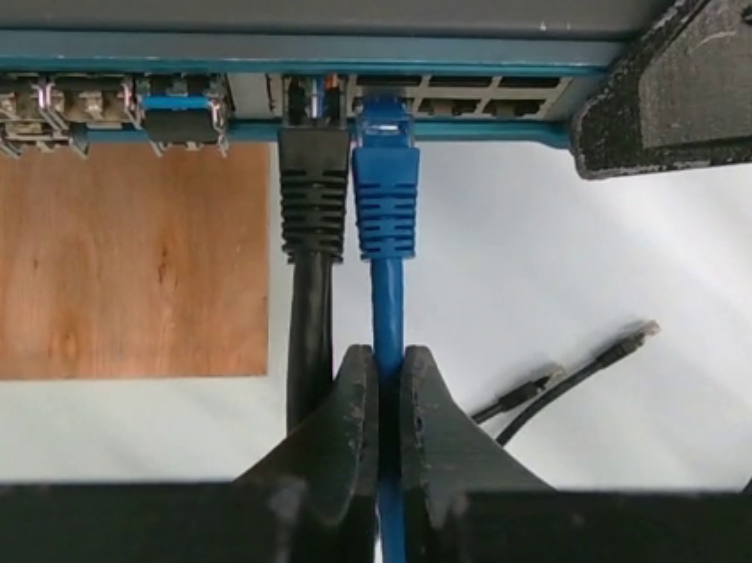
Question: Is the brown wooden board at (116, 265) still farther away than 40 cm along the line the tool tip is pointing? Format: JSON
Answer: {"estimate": false}

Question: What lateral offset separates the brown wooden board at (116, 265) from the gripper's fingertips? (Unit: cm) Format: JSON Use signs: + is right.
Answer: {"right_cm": -16.0}

